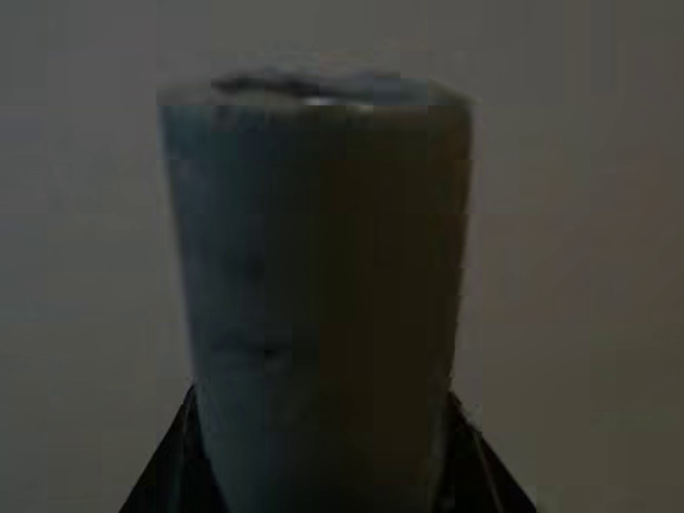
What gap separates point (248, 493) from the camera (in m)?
0.063

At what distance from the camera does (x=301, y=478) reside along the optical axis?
6.1cm

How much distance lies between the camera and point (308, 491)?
2.40 inches

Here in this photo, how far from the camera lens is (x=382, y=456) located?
0.200 feet

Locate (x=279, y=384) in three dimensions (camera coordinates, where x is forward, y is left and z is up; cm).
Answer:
(5.8, 0.6, -1.1)

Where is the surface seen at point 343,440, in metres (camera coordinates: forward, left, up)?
(0.059, 0.000, -0.016)

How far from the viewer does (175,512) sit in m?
0.062

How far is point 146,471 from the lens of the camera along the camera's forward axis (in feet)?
0.228

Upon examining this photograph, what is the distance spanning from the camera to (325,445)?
59mm

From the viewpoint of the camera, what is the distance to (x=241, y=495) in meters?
0.064

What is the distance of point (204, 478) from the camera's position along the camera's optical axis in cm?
6.6
